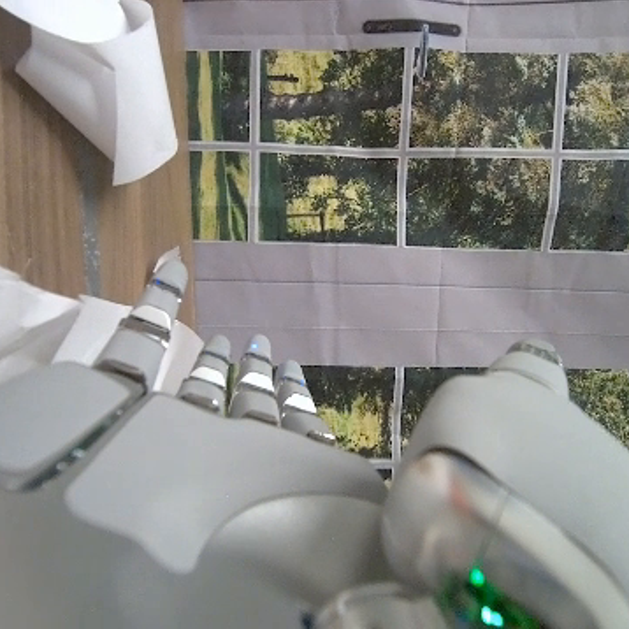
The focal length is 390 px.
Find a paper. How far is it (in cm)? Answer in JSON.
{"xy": [97, 78], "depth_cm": 20.5}
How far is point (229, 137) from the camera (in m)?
0.519
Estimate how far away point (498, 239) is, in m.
0.536
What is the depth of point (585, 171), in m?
0.513
